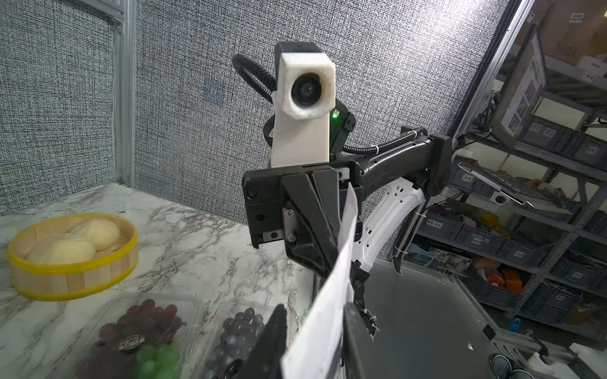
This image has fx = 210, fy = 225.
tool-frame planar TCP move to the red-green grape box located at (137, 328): left by 9.2 inches / down by 7.6 inches
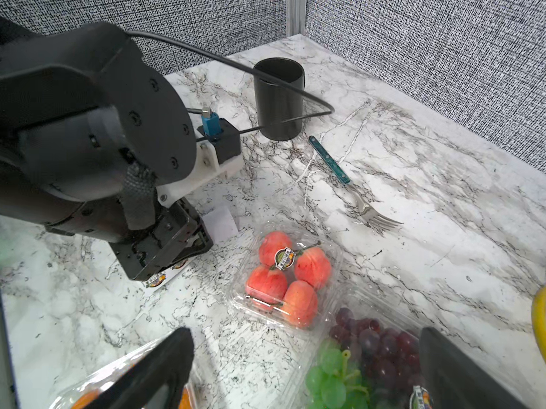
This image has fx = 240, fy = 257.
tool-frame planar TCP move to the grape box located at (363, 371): right by 1.7 inches / down by 4.1 inches
